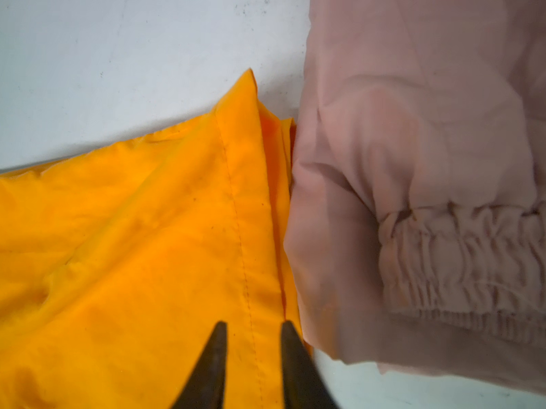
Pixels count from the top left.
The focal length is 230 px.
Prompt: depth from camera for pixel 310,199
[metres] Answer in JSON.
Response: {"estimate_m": 0.136}

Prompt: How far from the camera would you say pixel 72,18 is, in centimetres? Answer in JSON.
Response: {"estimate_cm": 21.9}

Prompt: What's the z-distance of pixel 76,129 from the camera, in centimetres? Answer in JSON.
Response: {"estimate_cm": 19.7}

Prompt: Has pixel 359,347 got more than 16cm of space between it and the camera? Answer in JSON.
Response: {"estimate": false}

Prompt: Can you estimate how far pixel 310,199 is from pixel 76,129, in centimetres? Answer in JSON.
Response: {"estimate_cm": 22.2}

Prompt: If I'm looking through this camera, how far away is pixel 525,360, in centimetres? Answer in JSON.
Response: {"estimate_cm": 11.5}

